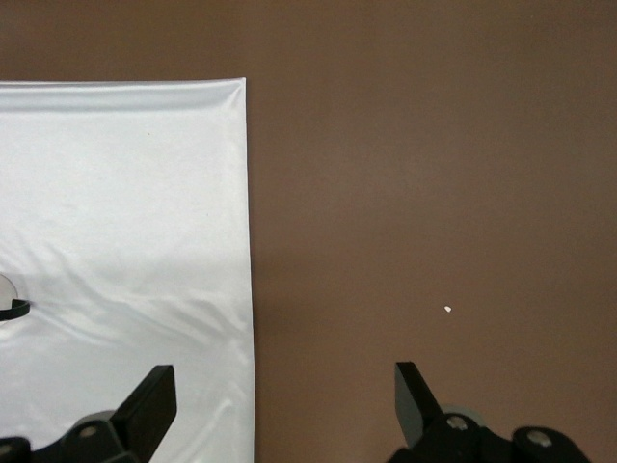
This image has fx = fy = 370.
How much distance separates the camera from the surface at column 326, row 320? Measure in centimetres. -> ~58.1 centimetres
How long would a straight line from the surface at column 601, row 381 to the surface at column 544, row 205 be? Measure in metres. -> ~0.294 metres
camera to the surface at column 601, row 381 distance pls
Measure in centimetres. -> ~58.5 centimetres
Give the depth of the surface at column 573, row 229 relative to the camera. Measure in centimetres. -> ~57.3 centimetres
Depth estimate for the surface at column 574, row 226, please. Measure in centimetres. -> ~57.2 centimetres
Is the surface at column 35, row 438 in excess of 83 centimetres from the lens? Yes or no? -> No
